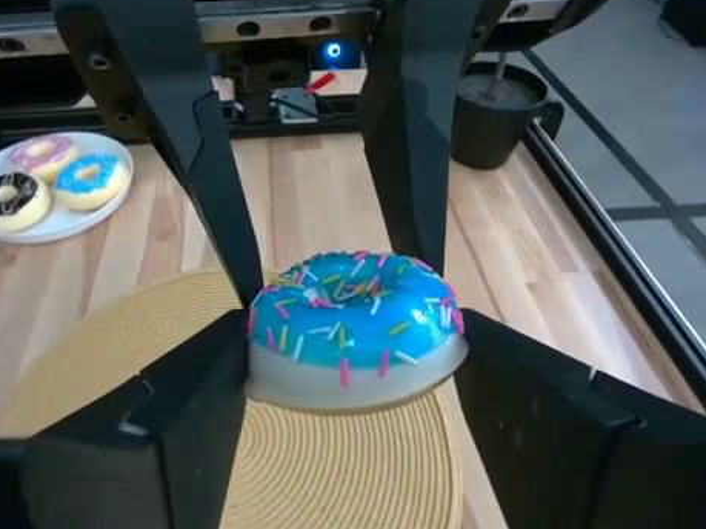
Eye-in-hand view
### If you number the objects in this photo along a horizontal line so that the blue-iced donut at [354, 328] gets a larger number than the blue donut at [77, 185], do you start counting from the left or right?
left

### If a visual-servo error is the blue donut at [77, 185]'s pixel position minus the blue-iced donut at [354, 328]'s, does the x part of that error point right or left?
left

### Using a camera frame where z increases straight out from the lens, is the z value of the blue-iced donut at [354, 328] smaller than that of the blue donut at [77, 185]?
yes

